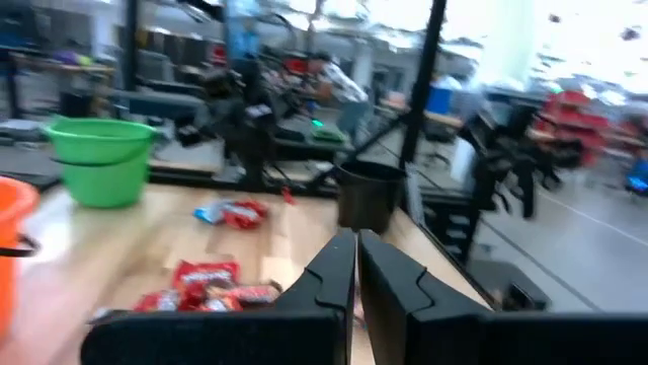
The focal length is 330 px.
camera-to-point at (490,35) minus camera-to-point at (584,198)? -1.15 m
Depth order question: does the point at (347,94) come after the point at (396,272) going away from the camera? yes
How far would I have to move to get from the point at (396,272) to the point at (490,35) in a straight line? 4.01 m
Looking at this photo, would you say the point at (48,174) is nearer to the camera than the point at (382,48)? yes
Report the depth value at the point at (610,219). 3.89 m
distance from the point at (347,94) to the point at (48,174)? 3.85 m
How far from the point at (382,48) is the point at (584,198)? 3.53 m
